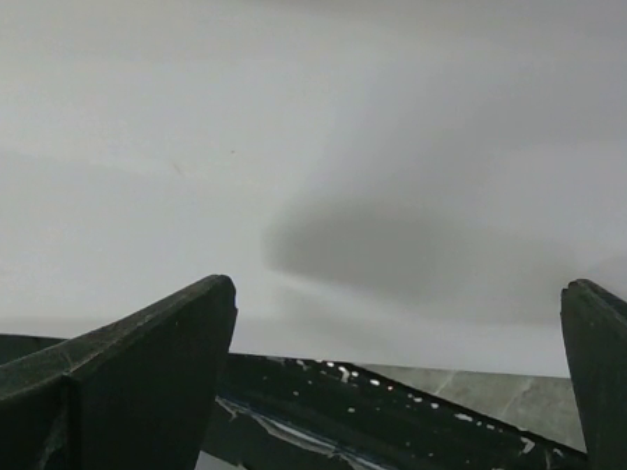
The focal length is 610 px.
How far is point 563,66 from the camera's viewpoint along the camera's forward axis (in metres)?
0.126

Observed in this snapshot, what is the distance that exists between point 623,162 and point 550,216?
0.022 metres

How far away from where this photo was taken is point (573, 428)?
335 millimetres

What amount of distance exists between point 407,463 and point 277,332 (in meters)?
0.249

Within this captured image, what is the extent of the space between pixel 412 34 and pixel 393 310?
0.076m

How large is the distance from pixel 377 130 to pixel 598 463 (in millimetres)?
87

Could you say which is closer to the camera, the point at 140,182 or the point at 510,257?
the point at 510,257

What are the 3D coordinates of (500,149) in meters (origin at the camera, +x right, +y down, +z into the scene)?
(0.044, -0.020, 0.138)

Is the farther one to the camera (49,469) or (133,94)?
(133,94)

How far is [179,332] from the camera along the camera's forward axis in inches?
4.86

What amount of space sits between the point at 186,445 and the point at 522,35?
0.111 meters

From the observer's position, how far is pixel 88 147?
0.171m

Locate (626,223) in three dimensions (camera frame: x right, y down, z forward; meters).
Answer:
(0.075, -0.003, 0.136)

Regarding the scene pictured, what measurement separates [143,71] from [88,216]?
1.91 inches

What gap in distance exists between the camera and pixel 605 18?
12.0cm

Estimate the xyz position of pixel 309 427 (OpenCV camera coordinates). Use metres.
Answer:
(-0.001, 0.132, 0.425)

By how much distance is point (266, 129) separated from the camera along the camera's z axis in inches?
6.06

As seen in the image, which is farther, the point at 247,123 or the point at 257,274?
the point at 257,274

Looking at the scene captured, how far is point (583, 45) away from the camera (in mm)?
123

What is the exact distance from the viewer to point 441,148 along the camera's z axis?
14.2cm

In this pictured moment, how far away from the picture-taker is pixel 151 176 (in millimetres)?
170

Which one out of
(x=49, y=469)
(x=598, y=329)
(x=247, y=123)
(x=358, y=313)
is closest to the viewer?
(x=49, y=469)

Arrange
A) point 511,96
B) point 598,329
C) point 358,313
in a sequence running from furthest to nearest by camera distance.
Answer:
point 358,313
point 511,96
point 598,329
